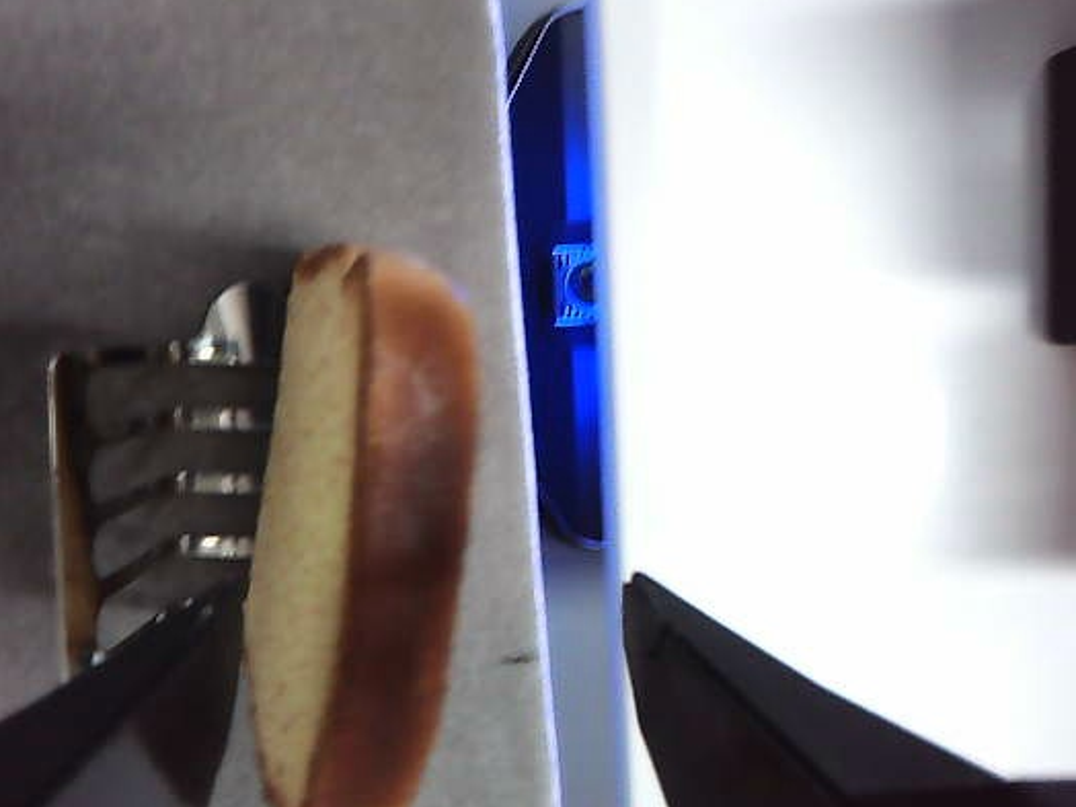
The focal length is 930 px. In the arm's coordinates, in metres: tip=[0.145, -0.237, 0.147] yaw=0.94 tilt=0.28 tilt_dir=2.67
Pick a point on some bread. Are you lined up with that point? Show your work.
Bread: at (368, 543)
Going straight down, the gripper lands at: (436, 588)
Offset right in the picture ~ -0.010 m
Offset up in the picture ~ 0.008 m
Picture right, in the arm's axes = (cos(yaw), sin(yaw)) = (cos(0.94), sin(0.94)) = (0.590, 0.808)
Picture up, in the arm's axes = (-sin(yaw), cos(yaw)) = (-0.808, 0.590)
Move = offset right * picture right + offset up * picture up = -0.010 * (0.590, 0.808) + 0.008 * (-0.808, 0.590) = (-0.012, -0.003) m
Target = tip + move = (0.145, -0.237) + (-0.012, -0.003) = (0.133, -0.240) m
Distance to move = sqrt((-0.012)**2 + (-0.003)**2) = 0.012 m
Lined up (within 0.02 m)? 0.012 < 0.02, so yes
